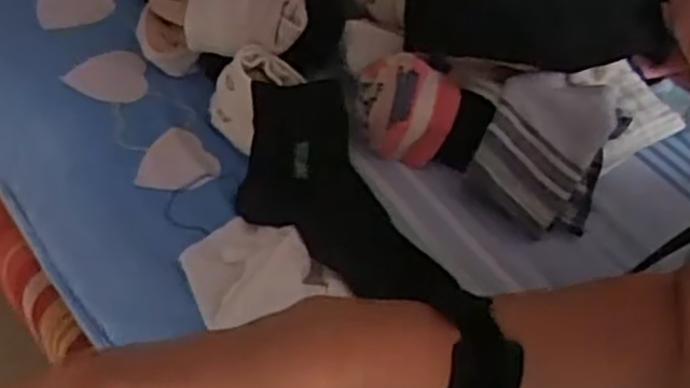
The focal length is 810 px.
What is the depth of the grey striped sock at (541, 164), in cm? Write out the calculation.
Edges: (569, 76), (521, 229)
True size ≈ 12.3 cm
Apparent size = √((569 − 521)² + (229 − 76)²) = 160 px
Distance from the camera = focal length × true size / apparent size = 810 × 12.3 / 160 = 62.3 cm
